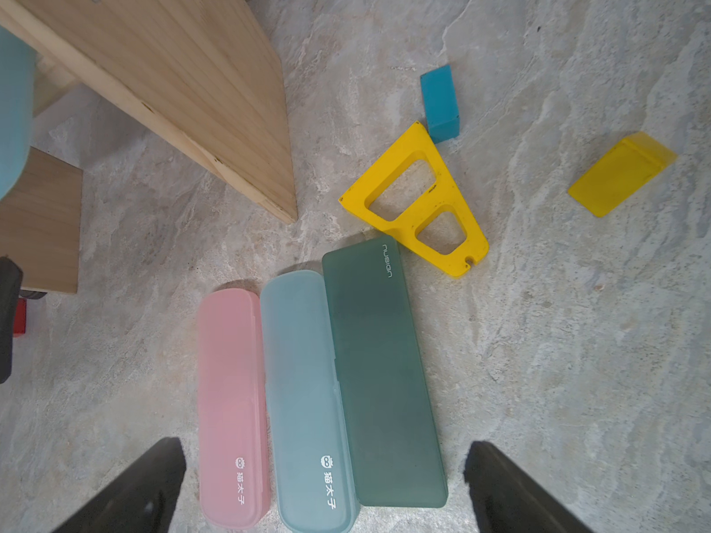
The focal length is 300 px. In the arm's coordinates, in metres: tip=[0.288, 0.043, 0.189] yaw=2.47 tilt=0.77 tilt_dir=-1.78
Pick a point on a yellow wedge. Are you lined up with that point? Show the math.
Yellow wedge: at (621, 174)
Going straight down, the gripper lands at: (405, 390)
Error right in the picture ~ 0.151 m
Error up in the picture ~ 0.140 m
Picture right, in the arm's axes = (cos(yaw), sin(yaw)) = (cos(2.47), sin(2.47)) = (-0.783, 0.622)
Picture up, in the arm's axes = (-sin(yaw), cos(yaw)) = (-0.622, -0.783)
Move = error right * picture right + error up * picture up = 0.151 * (-0.783, 0.622) + 0.140 * (-0.622, -0.783) = (-0.205, -0.016) m
Target = tip + move = (0.288, 0.043) + (-0.205, -0.016) = (0.083, 0.027) m
Distance to move = sqrt((-0.205)**2 + (-0.016)**2) = 0.206 m
Lined up (within 0.02 m)? 0.206 >= 0.02, so no
